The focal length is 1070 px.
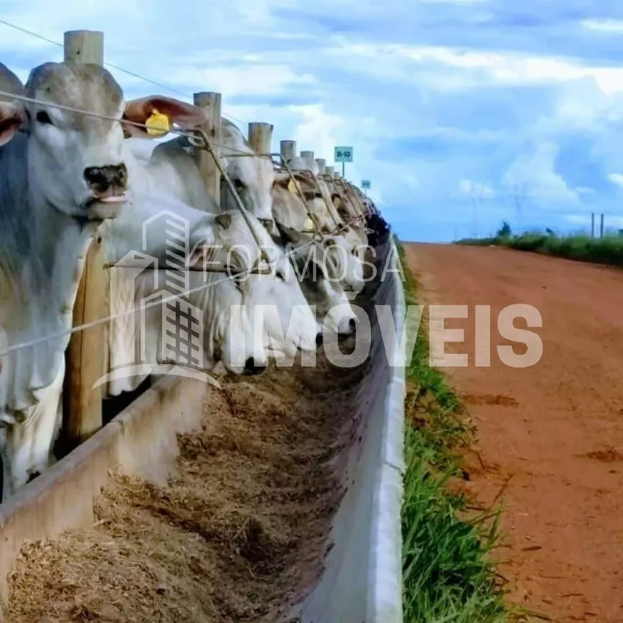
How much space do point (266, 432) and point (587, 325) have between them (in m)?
7.49

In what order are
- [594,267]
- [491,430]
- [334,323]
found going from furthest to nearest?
[594,267]
[334,323]
[491,430]

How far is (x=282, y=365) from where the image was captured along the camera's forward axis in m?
7.63

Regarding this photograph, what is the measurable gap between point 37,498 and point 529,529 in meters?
2.82

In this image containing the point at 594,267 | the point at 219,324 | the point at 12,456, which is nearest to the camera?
the point at 12,456

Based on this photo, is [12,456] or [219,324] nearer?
[12,456]

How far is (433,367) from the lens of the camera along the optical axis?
9727 millimetres

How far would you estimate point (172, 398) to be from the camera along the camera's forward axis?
612 cm

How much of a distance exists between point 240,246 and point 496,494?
207 cm

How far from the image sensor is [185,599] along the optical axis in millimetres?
4242

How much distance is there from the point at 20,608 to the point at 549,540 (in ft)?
9.50

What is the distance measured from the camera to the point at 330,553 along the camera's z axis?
446 cm

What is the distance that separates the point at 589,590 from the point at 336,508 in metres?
1.29

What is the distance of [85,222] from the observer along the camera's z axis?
172 inches

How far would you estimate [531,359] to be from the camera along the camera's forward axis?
35.2ft

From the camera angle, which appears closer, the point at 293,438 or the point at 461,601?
the point at 461,601

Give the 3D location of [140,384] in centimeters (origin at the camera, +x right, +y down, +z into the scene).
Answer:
(-103, 44, 645)

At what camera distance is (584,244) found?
2950 cm

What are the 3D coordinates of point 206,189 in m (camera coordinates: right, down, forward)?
(-0.75, -0.87, 7.62)

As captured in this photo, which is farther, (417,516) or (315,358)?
(315,358)

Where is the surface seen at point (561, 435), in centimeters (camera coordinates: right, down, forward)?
(182, 90, 776)

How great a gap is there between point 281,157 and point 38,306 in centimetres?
362

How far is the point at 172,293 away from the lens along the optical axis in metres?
6.38
